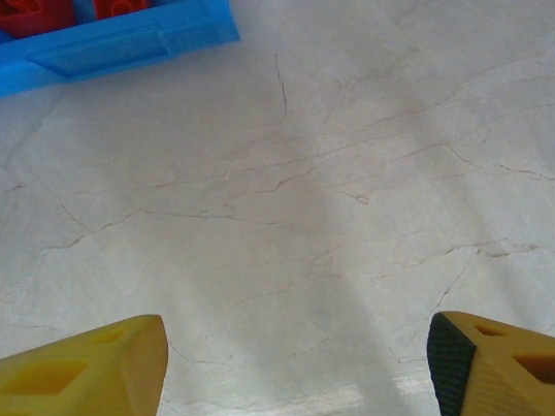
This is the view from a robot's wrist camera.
Turning the photo upside down by flipping it top to bottom, on which side would the blue tray located at 189,19 appear, left or right? left
If a conveyor moved the red lego located at 29,5 sideways until it reached the gripper, would it carry the red lego located at 29,5 left or right in the camera image? right
